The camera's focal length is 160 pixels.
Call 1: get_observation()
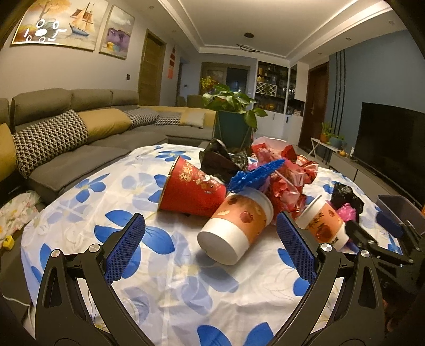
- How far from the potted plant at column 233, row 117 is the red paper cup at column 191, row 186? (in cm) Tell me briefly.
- About 50.3 centimeters, straight-line.
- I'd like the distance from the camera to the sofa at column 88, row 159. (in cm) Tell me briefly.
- About 73.9 centimeters from the camera.
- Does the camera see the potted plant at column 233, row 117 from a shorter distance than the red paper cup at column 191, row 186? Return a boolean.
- false
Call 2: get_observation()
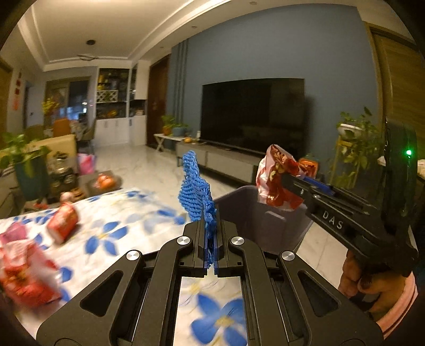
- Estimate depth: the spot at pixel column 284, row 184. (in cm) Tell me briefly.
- Around 17.6 centimeters.
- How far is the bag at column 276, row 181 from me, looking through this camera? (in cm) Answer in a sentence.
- The depth is 18.9 centimeters.
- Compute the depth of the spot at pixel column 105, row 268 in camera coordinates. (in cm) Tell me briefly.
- Roughly 17.9 centimeters.
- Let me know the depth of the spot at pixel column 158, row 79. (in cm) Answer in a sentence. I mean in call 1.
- It's about 305.2 centimeters away.
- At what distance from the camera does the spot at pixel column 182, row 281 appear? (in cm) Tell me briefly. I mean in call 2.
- 19.1 centimeters or so.
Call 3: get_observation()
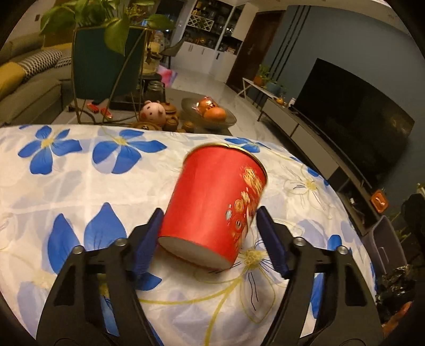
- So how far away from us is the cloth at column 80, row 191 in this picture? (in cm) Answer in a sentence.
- It's roughly 10.8 centimeters from the lens.
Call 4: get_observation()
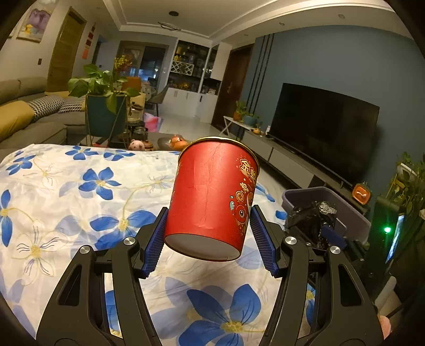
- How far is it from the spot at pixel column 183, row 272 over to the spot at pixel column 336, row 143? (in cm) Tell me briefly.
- Estimated: 179.7 centimeters.
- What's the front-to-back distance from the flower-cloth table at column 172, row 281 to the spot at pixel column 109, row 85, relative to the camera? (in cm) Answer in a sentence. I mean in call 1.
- I'd say 153.0 centimeters.
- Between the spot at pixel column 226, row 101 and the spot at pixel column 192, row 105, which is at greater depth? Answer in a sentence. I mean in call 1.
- The spot at pixel column 192, row 105 is farther.
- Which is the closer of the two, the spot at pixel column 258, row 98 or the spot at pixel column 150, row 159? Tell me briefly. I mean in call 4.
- The spot at pixel column 150, row 159.
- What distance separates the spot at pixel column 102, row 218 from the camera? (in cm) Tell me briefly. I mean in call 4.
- 19.2 centimeters or so.
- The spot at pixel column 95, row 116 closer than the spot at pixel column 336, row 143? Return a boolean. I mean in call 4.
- true
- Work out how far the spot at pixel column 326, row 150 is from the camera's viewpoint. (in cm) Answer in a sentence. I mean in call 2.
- I'd estimate 130.4 centimeters.
